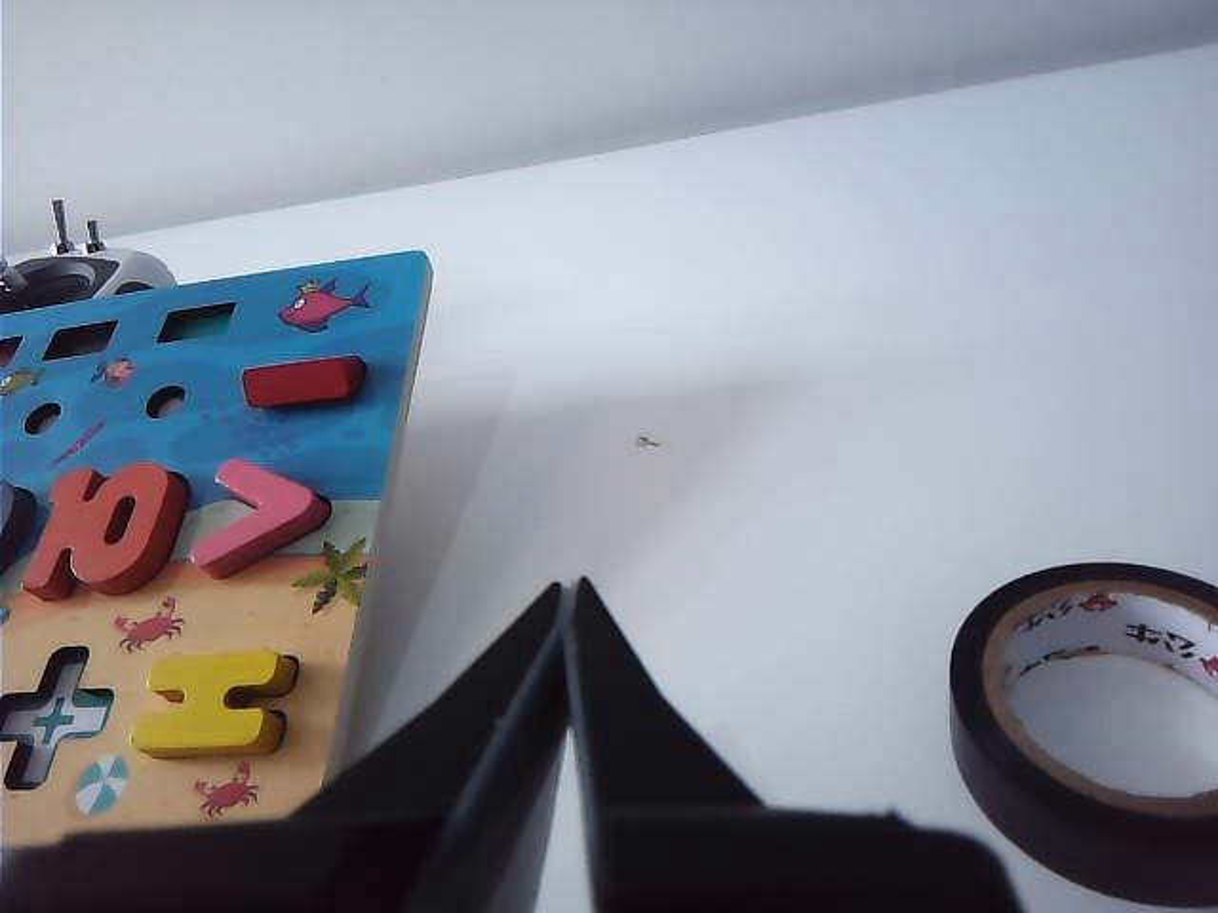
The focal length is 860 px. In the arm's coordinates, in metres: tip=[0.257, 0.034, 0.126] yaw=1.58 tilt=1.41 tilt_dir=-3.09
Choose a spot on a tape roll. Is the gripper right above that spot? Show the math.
Tape roll: pixel (1127, 845)
Going straight down, the gripper lands at: (643, 853)
Gap right in the picture ≈ 0.083 m
Gap up in the picture ≈ -0.018 m
Picture right, in the arm's axes = (cos(yaw), sin(yaw)) = (cos(1.58), sin(1.58)) = (-0.009, 1.000)
Picture up, in the arm's axes = (-sin(yaw), cos(yaw)) = (-1.000, -0.009)
Move = gap right × picture right + gap up × picture up = 0.083 × (-0.009, 1.000) + (-0.018) × (-1.000, -0.009) = (0.017, 0.083) m
Goal = tip + move = (0.257, 0.034) + (0.017, 0.083) = (0.274, 0.117) m
Length of the move = √(0.017² + 0.083²) = 0.085 m
Lined up (within 0.02 m)? 0.085 ≥ 0.02, so no
